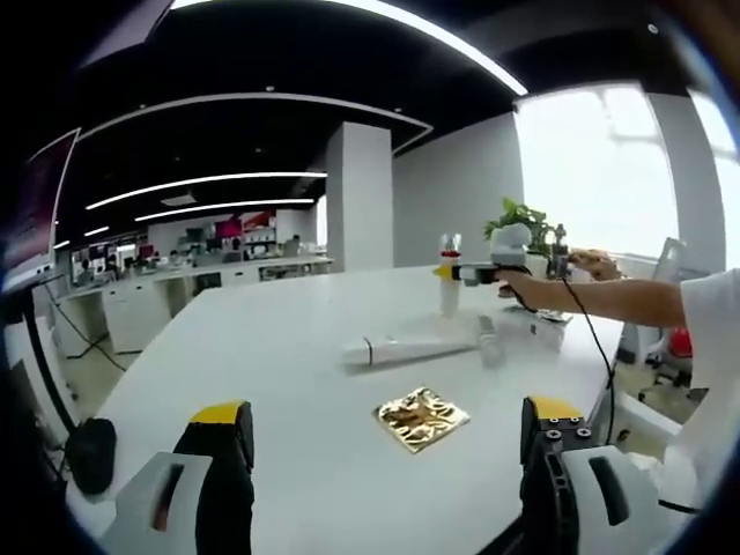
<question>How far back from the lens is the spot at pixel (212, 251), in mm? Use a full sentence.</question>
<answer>The spot at pixel (212, 251) appears at a camera distance of 4059 millimetres.</answer>
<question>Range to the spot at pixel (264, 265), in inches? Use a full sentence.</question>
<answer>Seen from the camera, the spot at pixel (264, 265) lies at a depth of 93.1 inches.</answer>
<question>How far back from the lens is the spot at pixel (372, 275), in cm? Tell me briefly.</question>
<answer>The depth of the spot at pixel (372, 275) is 116.0 centimetres.</answer>
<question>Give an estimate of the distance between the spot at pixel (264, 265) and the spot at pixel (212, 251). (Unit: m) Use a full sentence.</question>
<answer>The direct distance between the spot at pixel (264, 265) and the spot at pixel (212, 251) works out to 2.840 metres.</answer>
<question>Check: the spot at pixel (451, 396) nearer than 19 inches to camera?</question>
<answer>yep</answer>
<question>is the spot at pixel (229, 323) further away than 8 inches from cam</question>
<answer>yep</answer>
